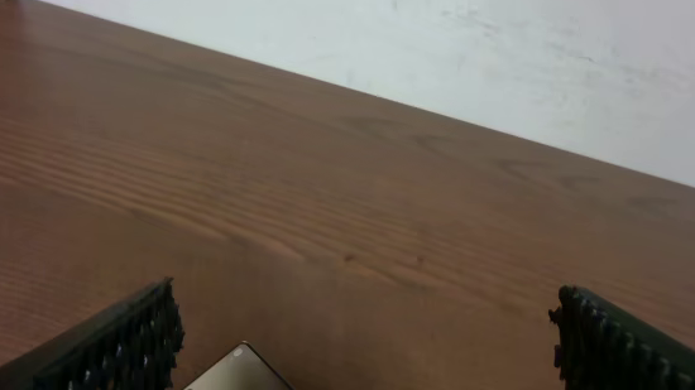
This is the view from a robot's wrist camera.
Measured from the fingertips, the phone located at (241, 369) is 18 centimeters away.
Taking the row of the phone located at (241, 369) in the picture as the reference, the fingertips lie above it.
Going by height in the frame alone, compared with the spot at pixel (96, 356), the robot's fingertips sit higher.
